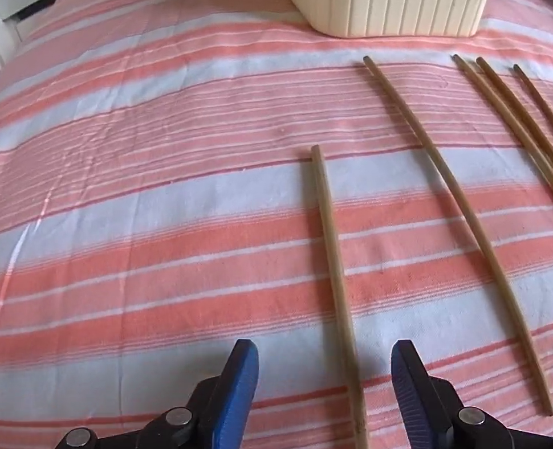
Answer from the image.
Estimate how far point (407, 281) lies from point (68, 331) in the physical scene. Give it in millimetres. Answer in JSON.
Answer:
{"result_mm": 152}
Estimate the distance between the camera and point (68, 331). Give it in millimetres. Answer in JSON.
Answer:
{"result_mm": 135}
Point (535, 365) — depth (millimetres)? Answer in JSON.
Answer:
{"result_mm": 110}
Point (503, 228) and point (263, 42): which is further from the camera? Answer in JSON.
Answer:
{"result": "point (263, 42)"}
Please tell me the depth of point (475, 417) as seen from the camera. Give it in millimetres. Answer in JSON.
Answer:
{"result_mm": 66}
What's the depth to point (256, 222) (millimetres)? Answer in JSON.
Answer:
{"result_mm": 158}
Please determine how far apart point (535, 365) and point (503, 228) are. Give it in millimetres. Answer in JSON.
Answer:
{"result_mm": 70}
